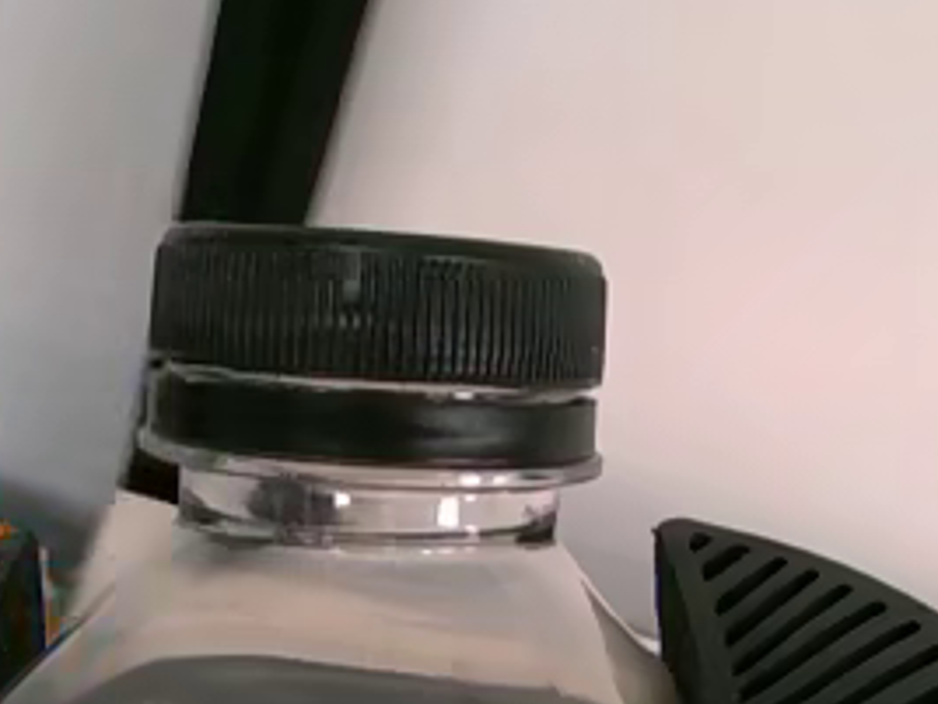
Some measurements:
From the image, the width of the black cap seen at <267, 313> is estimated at 17 mm.
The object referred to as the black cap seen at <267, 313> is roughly 36 mm long.
